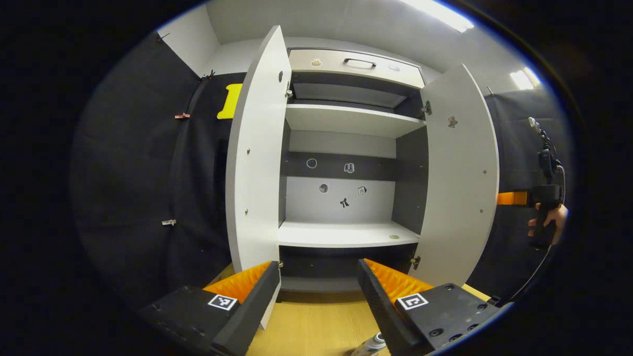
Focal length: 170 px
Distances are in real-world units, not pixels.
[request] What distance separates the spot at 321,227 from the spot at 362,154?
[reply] 40.9 centimeters
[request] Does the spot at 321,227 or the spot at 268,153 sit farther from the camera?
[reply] the spot at 321,227
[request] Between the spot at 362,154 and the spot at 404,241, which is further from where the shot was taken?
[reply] the spot at 362,154
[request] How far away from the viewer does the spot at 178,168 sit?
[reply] 74.7 centimeters
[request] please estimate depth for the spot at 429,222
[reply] 42.0 centimeters
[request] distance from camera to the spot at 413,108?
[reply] 54.1 centimeters
